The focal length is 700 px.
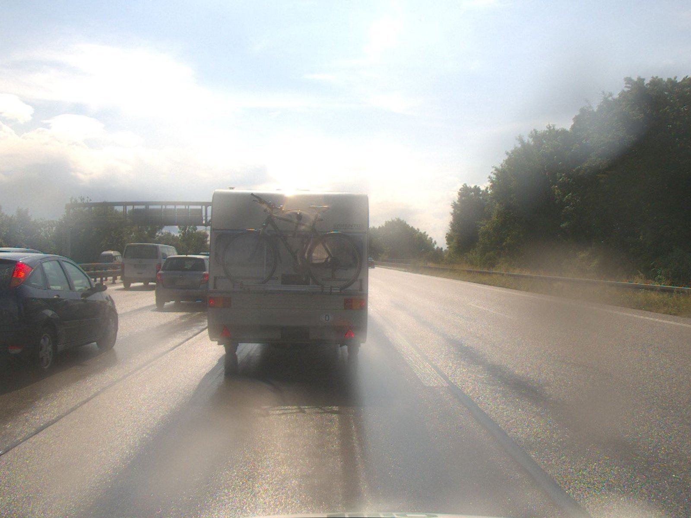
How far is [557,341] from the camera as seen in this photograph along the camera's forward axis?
43.0 ft

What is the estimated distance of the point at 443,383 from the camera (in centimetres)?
851

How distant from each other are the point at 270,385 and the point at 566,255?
34844mm

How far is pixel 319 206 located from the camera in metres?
9.01

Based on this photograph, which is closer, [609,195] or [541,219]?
[609,195]

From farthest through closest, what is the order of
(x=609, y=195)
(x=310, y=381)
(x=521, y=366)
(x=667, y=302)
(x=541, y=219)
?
(x=541, y=219)
(x=609, y=195)
(x=667, y=302)
(x=521, y=366)
(x=310, y=381)

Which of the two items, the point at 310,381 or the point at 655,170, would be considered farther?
the point at 655,170

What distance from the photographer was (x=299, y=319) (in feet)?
30.1

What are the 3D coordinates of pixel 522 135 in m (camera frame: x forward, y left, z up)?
(48.25, -12.25, 8.13)

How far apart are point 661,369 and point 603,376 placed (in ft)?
4.16

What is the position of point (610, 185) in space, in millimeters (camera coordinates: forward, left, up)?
(31291, -11922, 3153)

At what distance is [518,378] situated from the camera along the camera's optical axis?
9.04m

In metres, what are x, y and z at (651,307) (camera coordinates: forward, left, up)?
(22.02, -9.66, -1.46)

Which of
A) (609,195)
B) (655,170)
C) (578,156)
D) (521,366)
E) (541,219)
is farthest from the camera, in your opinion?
(541,219)

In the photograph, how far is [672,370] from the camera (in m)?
9.74

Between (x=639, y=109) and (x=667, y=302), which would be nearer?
(x=667, y=302)

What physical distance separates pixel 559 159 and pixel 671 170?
9.42 meters

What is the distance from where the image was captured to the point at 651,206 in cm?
3110

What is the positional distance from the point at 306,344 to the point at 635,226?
87.1 feet

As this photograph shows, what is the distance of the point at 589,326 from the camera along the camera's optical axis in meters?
16.6

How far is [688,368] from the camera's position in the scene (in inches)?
386

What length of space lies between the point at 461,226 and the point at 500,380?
6389cm

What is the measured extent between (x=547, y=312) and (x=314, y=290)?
13017mm
